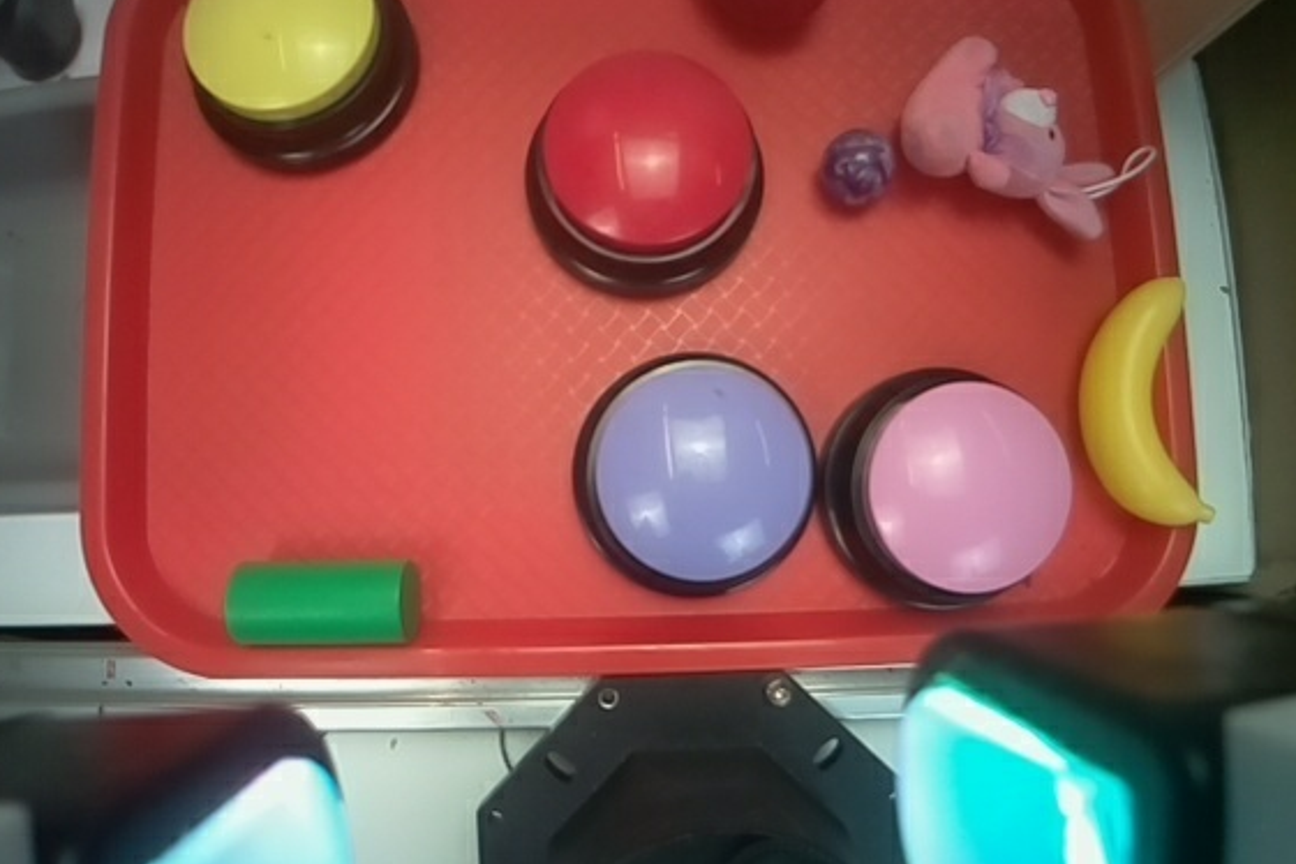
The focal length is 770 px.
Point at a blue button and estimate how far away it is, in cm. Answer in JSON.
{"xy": [696, 472], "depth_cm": 24.7}
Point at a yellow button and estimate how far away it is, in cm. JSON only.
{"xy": [278, 21], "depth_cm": 26.3}
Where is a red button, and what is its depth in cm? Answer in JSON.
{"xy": [643, 153], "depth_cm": 25.1}
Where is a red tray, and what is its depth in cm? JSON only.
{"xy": [391, 373], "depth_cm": 28.6}
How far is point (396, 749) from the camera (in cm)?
28.1
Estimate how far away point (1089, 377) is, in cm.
27.5
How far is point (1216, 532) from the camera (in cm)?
30.1
